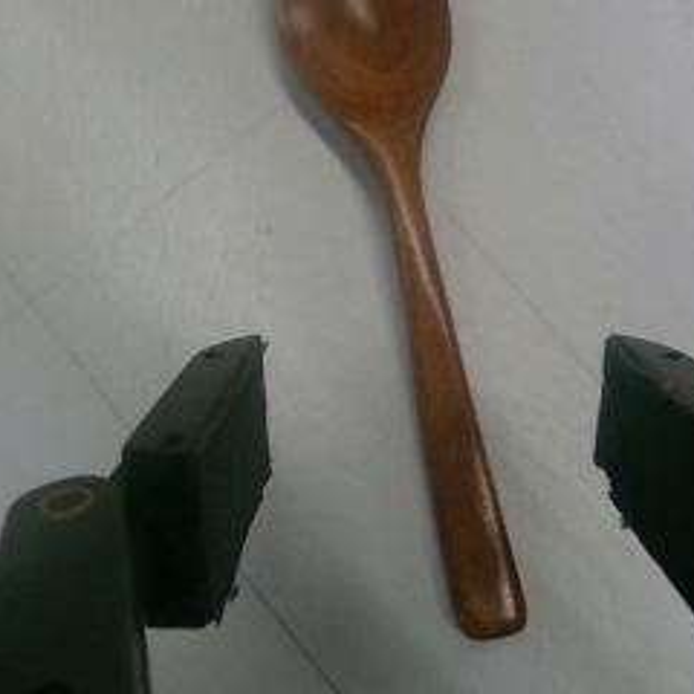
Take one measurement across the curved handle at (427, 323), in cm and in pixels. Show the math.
Physical size ≈ 11.7 cm
Endpoints: (386, 138), (497, 638)
Size in pixels = √((497 − 386)² + (638 − 138)²) = 512 px
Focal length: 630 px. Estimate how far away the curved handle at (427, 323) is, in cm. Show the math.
Distance from the camera = focal length × physical size / size in pixels = 630 × 11.7 / 512 = 14.4 cm
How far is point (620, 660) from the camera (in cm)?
14.6
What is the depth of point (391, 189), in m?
0.149
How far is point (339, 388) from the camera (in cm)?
15.1
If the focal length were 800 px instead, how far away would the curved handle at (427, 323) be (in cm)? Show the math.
Distance from the camera = focal length × physical size / size in pixels = 800 × 11.7 / 512 = 18.3 cm
